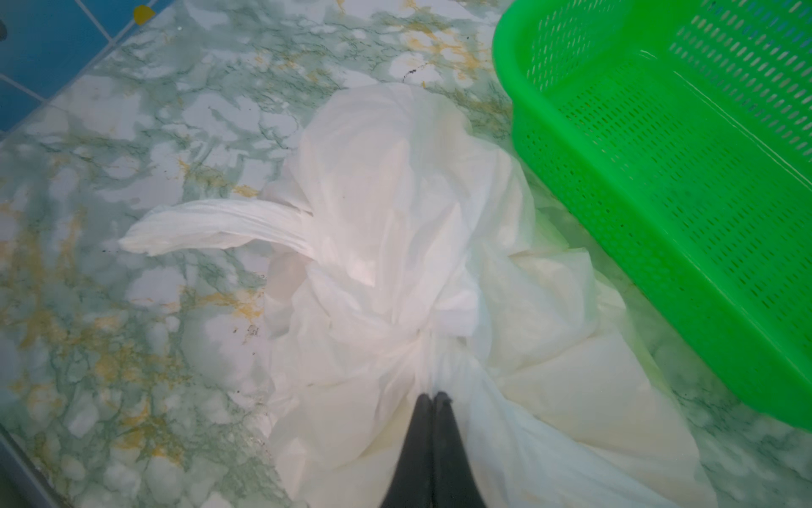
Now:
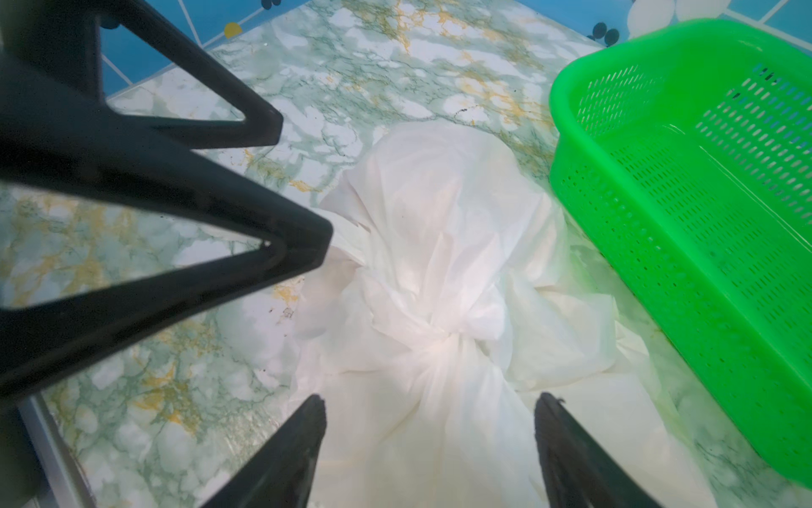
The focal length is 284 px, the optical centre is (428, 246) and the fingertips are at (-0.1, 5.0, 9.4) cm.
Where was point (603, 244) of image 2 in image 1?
[570, 203]
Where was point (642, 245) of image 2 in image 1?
[605, 206]
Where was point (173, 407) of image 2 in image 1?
[155, 442]
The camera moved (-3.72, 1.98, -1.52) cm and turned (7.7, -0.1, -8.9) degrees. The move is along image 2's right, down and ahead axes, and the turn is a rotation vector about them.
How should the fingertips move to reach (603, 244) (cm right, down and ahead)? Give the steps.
Same point in image 1: (570, 203)
Lens distortion: small
Without the rotation = (570, 203) rotated by (-7.7, 0.1, 8.9) degrees = (572, 264)
Disparity in x = 572 - 603 = -31 px
Pixels from centre = 572 - 428 = 144 px
Depth = (focal length * move right - pixels from centre * move ahead) / disparity = (284 * (-3.72) - 144 * (-1.52)) / (-31) = (-1056.48 - (-218.88)) / (-31) = -837.6 / (-31) = 27.0 cm
Right of the camera = (x - centre x) * depth / focal length = (603 - 428) * 27.0 / 284 = 16.6 cm
Down from the camera = (y - centre y) * depth / focal length = (244 - 246) * 27.0 / 284 = -0.2 cm
From the fingertips = (right, down, depth) - fingertips = (16.6, -0.2, 27.0) - (-0.1, 5.0, 9.4) = (16.7, -5.2, 17.6) cm
Would the fingertips close on that exact spot? no
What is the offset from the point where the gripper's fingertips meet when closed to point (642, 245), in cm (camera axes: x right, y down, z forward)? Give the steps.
Same point in image 1: (605, 206)
Lens distortion: small
Without the rotation = (605, 206) rotated by (-7.7, 0.1, 8.9) degrees = (606, 272)
Disparity in x = 606 - 642 = -36 px
Pixels from centre = 606 - 428 = 178 px
Depth = (focal length * move right - pixels from centre * move ahead) / disparity = (284 * (-3.72) - 178 * (-1.52)) / (-36) = (-1056.48 - (-270.56)) / (-36) = -785.92 / (-36) = 21.8 cm
Right of the camera = (x - centre x) * depth / focal length = (642 - 428) * 21.8 / 284 = 16.4 cm
Down from the camera = (y - centre y) * depth / focal length = (245 - 246) * 21.8 / 284 = -0.1 cm
From the fingertips = (right, down, depth) - fingertips = (16.4, -0.1, 21.8) - (-0.1, 5.0, 9.4) = (16.5, -5.1, 12.4) cm
Would the fingertips close on that exact spot? no
